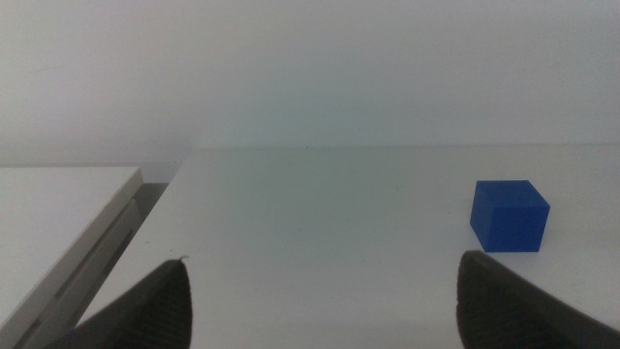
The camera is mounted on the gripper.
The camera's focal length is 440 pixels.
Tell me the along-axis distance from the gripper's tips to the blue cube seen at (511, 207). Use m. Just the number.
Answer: 0.25
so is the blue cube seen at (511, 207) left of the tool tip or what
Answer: no
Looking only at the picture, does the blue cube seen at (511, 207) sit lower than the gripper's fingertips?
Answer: no
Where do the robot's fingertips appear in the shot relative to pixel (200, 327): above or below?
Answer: above
